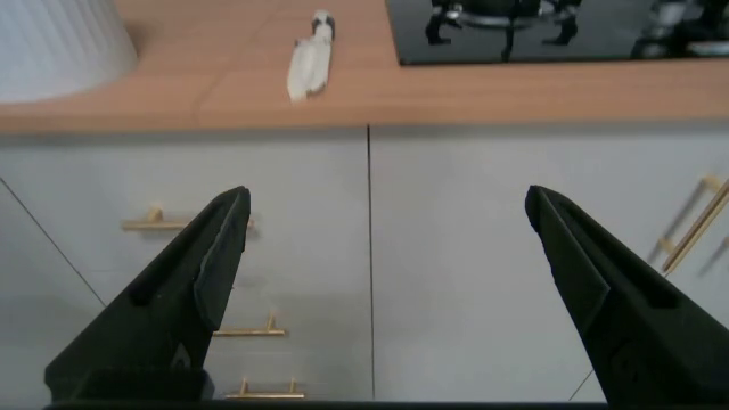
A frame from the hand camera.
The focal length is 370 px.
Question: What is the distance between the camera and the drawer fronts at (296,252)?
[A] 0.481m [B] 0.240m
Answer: [A] 0.481m

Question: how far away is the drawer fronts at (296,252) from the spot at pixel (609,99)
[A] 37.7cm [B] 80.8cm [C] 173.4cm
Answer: [A] 37.7cm

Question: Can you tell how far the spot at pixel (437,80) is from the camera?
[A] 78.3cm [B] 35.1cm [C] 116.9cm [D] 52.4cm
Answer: [B] 35.1cm

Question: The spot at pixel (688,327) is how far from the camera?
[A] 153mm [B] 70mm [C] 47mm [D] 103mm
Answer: [B] 70mm

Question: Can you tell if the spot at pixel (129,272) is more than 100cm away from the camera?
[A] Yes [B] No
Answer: [B] No

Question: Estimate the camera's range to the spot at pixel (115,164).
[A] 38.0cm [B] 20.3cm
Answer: [A] 38.0cm

